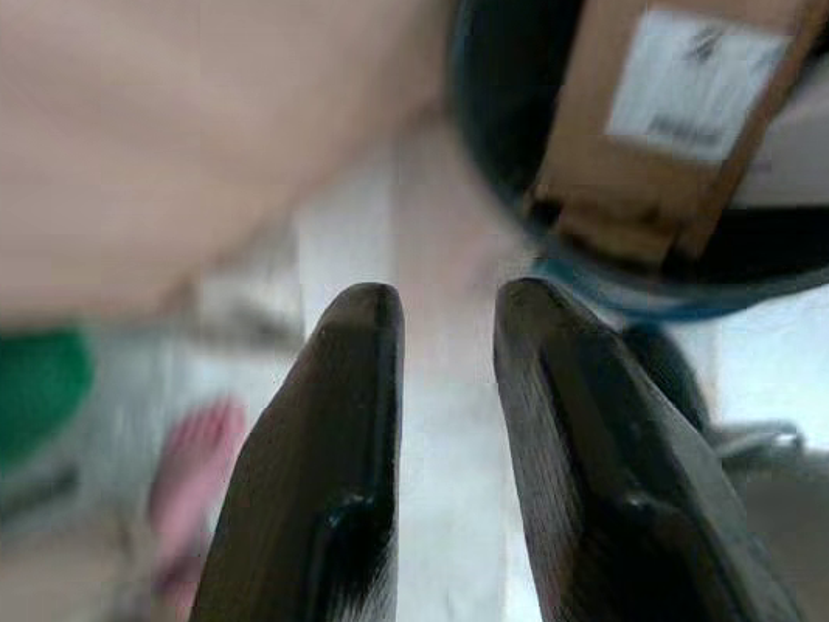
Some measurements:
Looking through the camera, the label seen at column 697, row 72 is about 39.3 cm away.
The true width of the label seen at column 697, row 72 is 8.4 cm.
